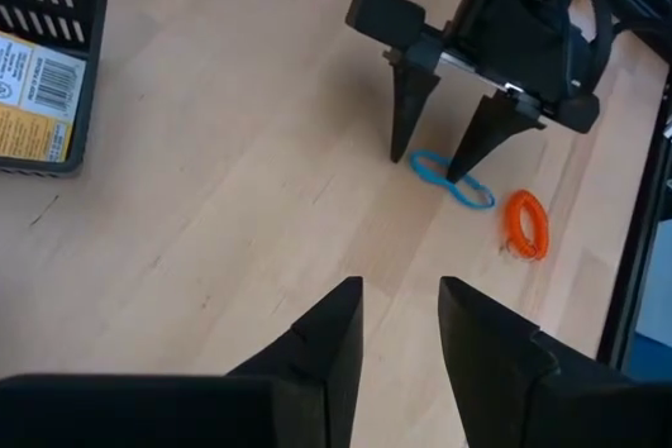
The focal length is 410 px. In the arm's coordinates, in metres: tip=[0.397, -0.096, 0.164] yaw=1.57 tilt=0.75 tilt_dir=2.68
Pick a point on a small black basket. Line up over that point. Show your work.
Small black basket: at (56, 19)
Going straight down, the gripper lands at: (276, 329)
Gap right in the image ≈ -0.142 m
Gap up in the image ≈ 0.166 m
Image right, in the arm's axes = (cos(yaw), sin(yaw)) = (cos(1.57), sin(1.57)) = (0.001, 1.000)
Image up, in the arm's axes = (-sin(yaw), cos(yaw)) = (-1.000, 0.001)
Move = gap right × image right + gap up × image up = -0.142 × (0.001, 1.000) + 0.166 × (-1.000, 0.001) = (-0.166, -0.142) m
Target = tip + move = (0.397, -0.096) + (-0.166, -0.142) = (0.231, -0.238) m
Length of the move = √((-0.166)² + (-0.142)²) = 0.218 m
Lined up already (within 0.02 m)? 0.218 ≥ 0.02, so no
